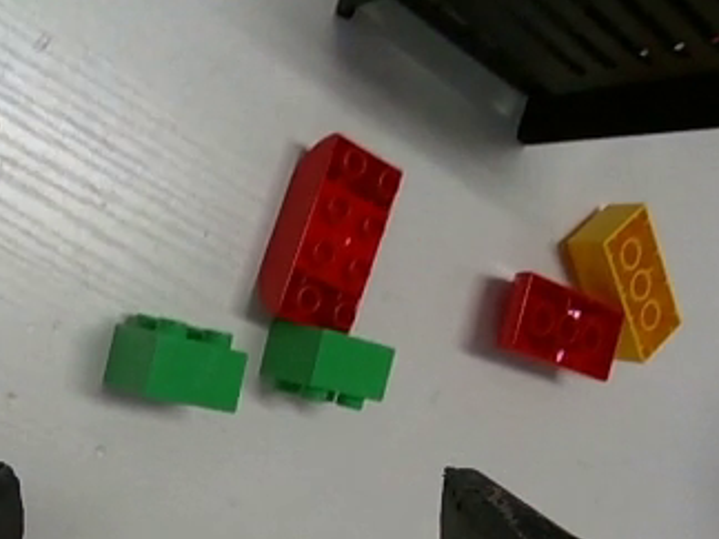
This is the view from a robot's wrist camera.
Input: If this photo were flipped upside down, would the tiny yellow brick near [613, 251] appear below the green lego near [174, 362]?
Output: Yes.
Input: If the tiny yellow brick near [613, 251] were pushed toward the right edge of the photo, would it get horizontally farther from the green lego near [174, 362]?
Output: Yes.
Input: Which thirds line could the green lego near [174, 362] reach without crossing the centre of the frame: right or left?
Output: Left.
